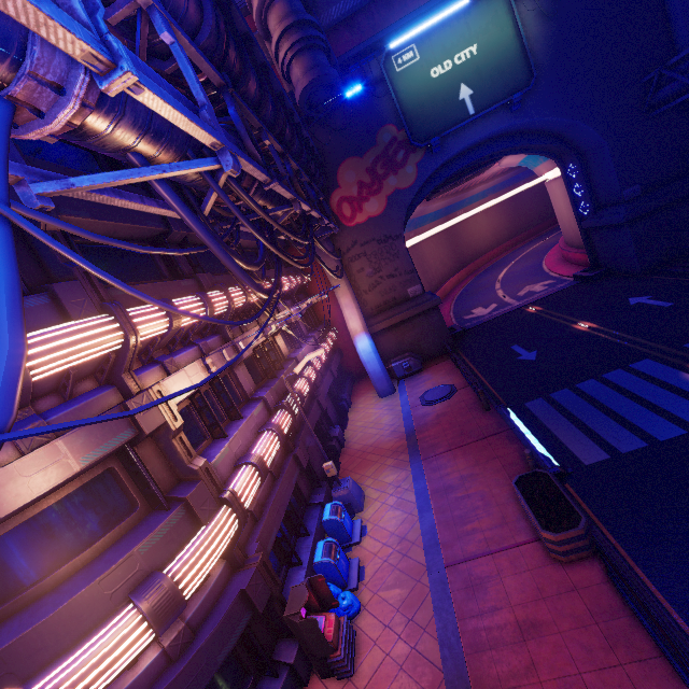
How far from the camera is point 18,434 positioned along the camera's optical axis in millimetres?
2055

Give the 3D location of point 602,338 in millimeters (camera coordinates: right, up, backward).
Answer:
(12700, 292, -16969)

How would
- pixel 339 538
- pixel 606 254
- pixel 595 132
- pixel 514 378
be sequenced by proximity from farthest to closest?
pixel 606 254 > pixel 595 132 > pixel 514 378 > pixel 339 538

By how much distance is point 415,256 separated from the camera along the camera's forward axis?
40.5 metres

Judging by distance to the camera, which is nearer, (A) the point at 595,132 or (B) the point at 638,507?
(B) the point at 638,507

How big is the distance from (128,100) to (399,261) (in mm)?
20638

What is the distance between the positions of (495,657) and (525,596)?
1.42 meters

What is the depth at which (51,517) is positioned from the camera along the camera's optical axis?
599 cm

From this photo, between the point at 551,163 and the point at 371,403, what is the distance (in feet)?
78.4

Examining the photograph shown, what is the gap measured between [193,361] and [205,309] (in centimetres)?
155

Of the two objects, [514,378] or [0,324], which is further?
[514,378]

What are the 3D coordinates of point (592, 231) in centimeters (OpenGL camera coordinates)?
(1799, 815, -2497)

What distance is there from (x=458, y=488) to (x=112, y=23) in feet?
45.8

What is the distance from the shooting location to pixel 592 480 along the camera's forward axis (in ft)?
32.3

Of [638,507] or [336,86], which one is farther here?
[336,86]

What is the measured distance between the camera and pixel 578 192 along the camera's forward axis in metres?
25.2

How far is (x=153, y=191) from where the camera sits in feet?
35.8

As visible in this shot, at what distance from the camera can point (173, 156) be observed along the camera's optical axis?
548 cm

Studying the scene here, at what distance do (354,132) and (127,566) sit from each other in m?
24.0

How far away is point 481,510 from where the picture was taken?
34.0 feet

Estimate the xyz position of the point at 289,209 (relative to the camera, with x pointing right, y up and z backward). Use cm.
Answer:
(-169, 411, -1048)

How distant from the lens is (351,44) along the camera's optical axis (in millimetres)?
22547

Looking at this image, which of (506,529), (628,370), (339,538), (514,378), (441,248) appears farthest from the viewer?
(441,248)
